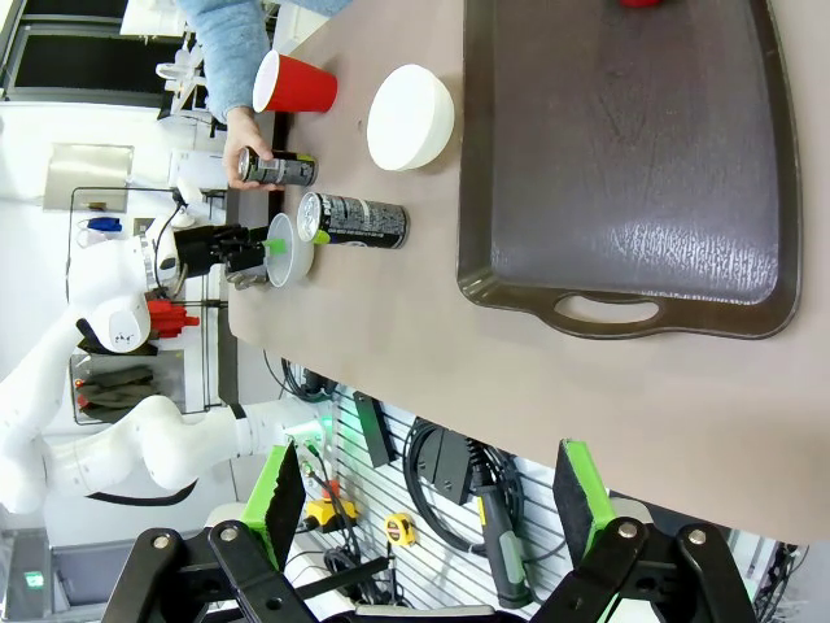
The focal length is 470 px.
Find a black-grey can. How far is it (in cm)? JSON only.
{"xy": [330, 219], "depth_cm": 45.3}
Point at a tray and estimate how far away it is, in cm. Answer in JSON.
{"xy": [629, 155], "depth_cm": 30.6}
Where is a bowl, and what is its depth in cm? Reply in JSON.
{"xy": [410, 123], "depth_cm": 42.9}
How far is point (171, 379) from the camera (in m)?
3.541
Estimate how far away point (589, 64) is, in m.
0.322
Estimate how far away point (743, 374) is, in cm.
25.2
